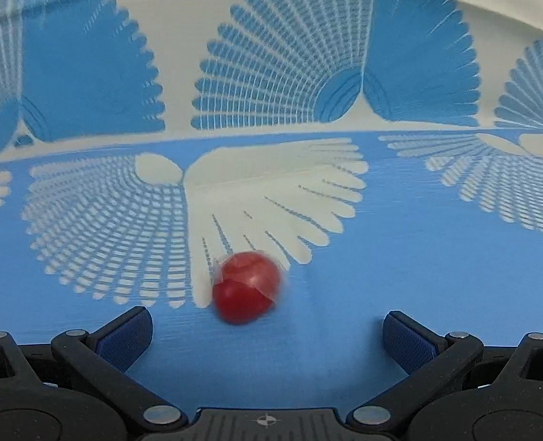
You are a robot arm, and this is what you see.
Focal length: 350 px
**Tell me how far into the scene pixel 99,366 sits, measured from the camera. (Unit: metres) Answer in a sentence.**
That's 0.071 m.

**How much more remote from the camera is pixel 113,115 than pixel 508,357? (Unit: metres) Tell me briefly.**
Roughly 0.190 m.

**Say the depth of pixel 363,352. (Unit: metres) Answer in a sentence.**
It's 0.143 m away.

